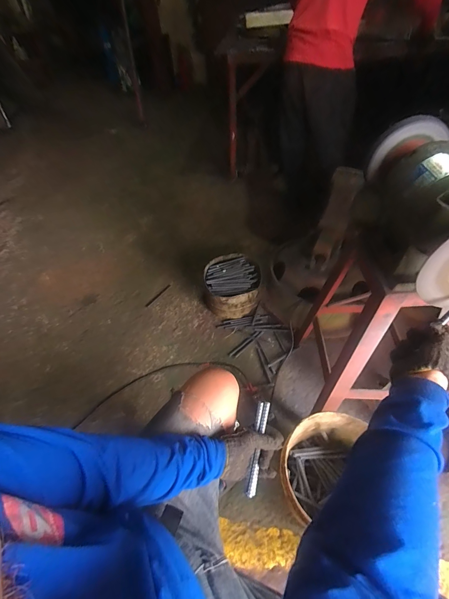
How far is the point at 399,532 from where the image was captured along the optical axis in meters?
0.26

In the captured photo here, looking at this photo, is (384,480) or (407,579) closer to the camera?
(407,579)

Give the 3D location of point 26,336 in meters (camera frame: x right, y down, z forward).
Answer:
(-1.030, 0.191, 1.467)

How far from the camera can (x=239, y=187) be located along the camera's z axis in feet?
7.90

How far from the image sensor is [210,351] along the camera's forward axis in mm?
1304

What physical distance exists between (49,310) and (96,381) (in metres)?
0.62

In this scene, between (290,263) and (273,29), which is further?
(273,29)

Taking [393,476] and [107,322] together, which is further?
[107,322]

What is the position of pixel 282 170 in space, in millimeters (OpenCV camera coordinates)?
(472, -1049, 2297)

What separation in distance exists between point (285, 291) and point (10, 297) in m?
1.60

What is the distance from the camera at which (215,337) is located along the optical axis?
53.21 inches

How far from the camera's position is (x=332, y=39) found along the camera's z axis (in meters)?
1.19

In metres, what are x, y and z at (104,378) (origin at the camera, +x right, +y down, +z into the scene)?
(-0.540, 0.353, 1.266)

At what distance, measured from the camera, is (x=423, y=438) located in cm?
32.9

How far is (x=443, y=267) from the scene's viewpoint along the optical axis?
446 millimetres

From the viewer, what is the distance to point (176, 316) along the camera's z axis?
57.04 inches

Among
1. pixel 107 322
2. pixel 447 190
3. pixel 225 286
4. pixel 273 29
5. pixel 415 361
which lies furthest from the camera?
pixel 273 29

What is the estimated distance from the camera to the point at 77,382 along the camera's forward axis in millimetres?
1293

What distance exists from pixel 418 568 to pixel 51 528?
33.8 cm

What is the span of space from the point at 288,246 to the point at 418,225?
85.2 cm

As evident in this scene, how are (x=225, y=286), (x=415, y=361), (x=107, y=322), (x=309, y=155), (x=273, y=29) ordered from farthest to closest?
(x=309, y=155) > (x=273, y=29) > (x=107, y=322) > (x=225, y=286) > (x=415, y=361)

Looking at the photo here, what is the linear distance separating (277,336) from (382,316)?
0.69 m

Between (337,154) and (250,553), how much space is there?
7.495 ft
